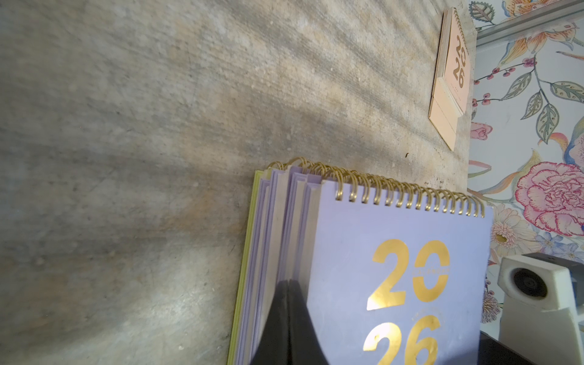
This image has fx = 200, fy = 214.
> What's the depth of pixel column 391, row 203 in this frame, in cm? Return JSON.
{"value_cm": 11.6}
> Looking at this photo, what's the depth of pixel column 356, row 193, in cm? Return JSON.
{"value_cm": 10.4}
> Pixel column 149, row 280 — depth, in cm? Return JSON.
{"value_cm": 10.8}
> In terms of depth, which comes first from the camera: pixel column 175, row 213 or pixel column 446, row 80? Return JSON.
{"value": "pixel column 175, row 213"}
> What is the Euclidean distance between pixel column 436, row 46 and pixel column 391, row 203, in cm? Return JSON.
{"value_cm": 40.5}
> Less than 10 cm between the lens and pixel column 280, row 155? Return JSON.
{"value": false}
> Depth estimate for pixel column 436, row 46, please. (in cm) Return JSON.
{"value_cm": 36.9}
